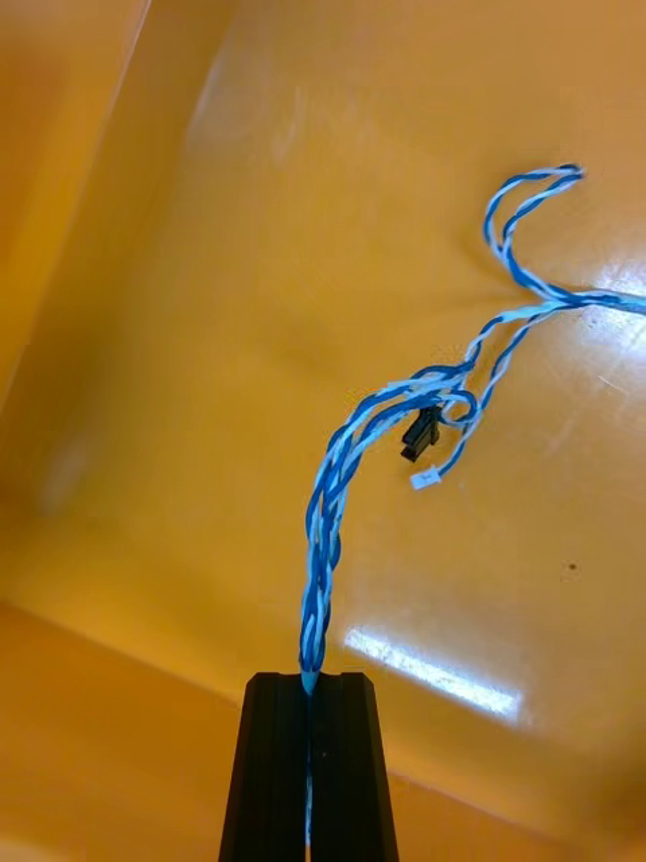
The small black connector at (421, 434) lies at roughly 6.4 inches from the camera.
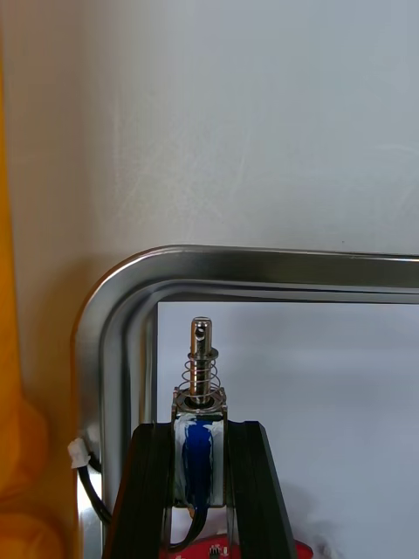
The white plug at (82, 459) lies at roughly 5.3 inches from the camera.
